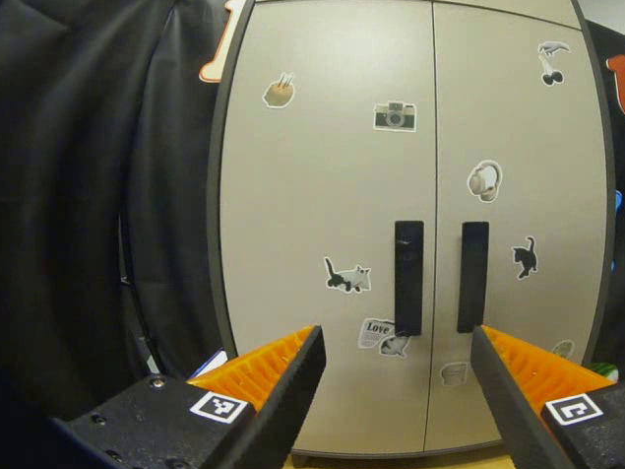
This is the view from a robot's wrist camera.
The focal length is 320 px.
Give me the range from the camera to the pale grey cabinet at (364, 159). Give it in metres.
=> About 0.321 metres
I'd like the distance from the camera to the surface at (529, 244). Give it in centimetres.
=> About 30.0 centimetres
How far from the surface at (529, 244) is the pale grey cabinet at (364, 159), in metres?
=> About 0.222 metres
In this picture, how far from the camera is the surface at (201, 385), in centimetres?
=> About 10.0 centimetres
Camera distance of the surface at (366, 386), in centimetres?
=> About 35.9 centimetres
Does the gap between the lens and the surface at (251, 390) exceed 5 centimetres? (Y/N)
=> Y
